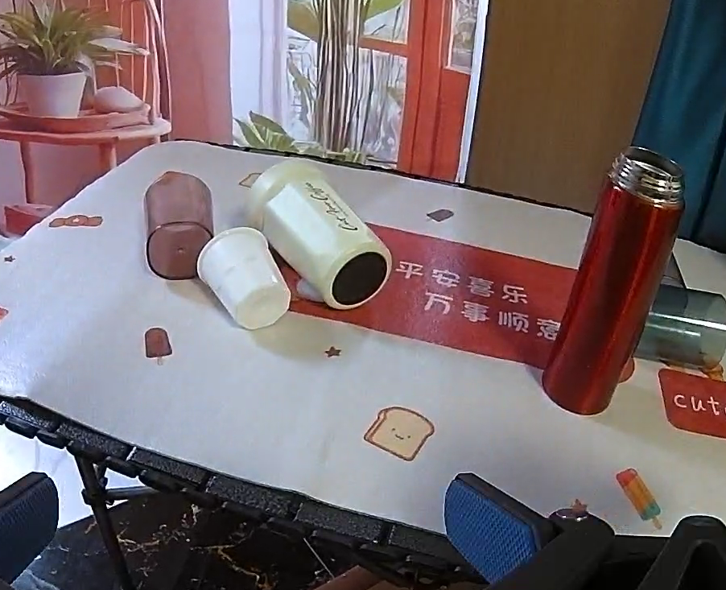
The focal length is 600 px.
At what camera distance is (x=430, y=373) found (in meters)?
0.468

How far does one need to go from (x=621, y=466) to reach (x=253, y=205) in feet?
1.270

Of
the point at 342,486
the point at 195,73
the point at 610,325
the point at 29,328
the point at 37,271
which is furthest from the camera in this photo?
the point at 195,73

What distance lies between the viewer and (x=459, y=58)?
88.0cm

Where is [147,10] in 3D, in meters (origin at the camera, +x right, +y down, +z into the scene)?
(-0.325, -0.465, 0.845)

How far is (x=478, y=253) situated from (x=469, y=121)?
39.2 cm

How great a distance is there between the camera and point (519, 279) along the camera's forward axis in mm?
596

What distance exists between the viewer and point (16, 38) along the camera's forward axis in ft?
2.816

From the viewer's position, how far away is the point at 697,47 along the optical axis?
1.881ft

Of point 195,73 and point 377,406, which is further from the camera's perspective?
point 195,73

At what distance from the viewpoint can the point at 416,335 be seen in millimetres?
503

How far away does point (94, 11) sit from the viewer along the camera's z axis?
2.758 ft

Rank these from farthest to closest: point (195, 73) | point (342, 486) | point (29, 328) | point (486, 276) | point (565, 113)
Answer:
point (195, 73)
point (565, 113)
point (486, 276)
point (29, 328)
point (342, 486)

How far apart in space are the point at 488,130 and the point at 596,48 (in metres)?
0.249

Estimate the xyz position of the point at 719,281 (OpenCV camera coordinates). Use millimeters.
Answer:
(446, -24, 651)

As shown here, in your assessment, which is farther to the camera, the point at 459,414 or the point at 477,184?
the point at 477,184

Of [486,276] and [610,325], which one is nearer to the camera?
[610,325]

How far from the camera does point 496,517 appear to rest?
11.2cm

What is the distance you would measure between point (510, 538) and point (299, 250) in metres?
0.416

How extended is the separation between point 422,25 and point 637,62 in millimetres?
336

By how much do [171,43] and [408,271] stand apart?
597 mm

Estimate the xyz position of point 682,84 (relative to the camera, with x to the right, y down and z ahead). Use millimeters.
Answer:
(385, -247, 607)

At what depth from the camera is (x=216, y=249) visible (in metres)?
0.483
